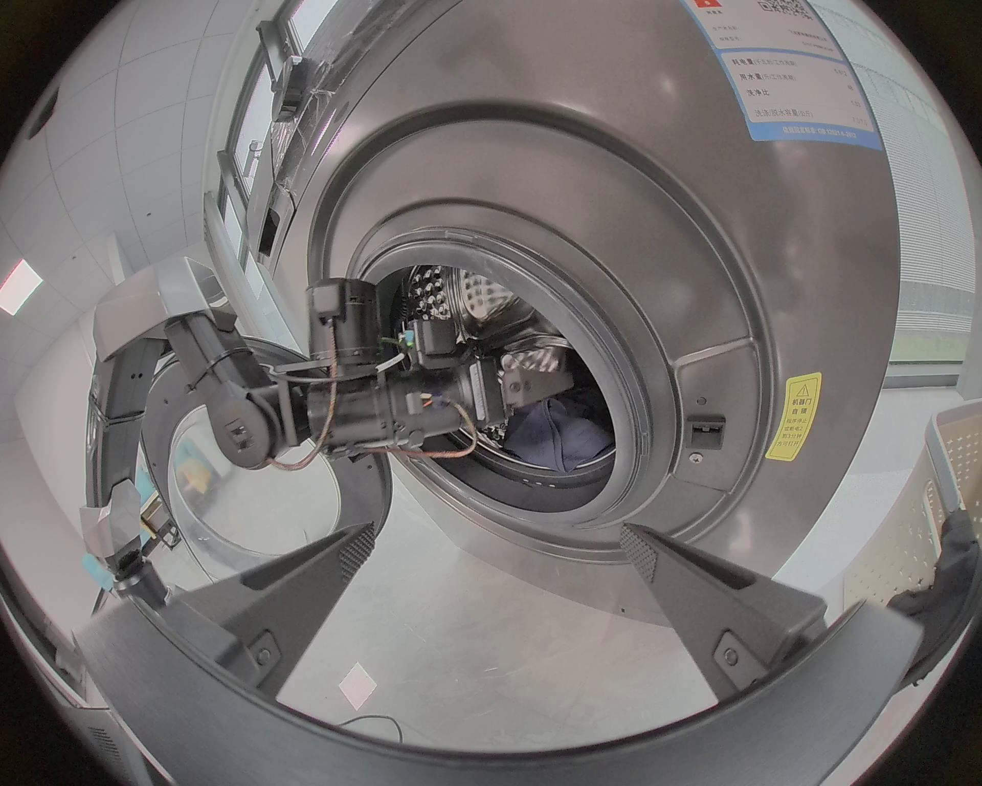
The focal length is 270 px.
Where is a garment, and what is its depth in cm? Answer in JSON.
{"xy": [550, 432], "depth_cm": 35.1}
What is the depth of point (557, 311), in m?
0.14
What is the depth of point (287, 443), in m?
0.16
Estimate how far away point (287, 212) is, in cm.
19.8
